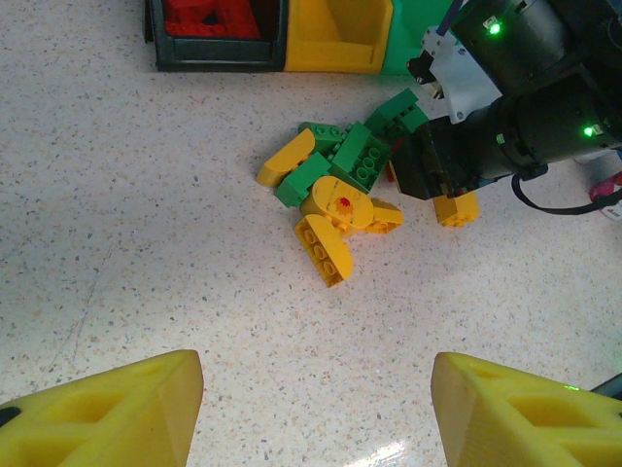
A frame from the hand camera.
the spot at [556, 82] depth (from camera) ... 224 mm.
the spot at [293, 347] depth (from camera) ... 311 mm.
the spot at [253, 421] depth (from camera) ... 280 mm.
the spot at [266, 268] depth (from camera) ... 326 mm.
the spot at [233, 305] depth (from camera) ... 304 mm.
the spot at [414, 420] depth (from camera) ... 328 mm.
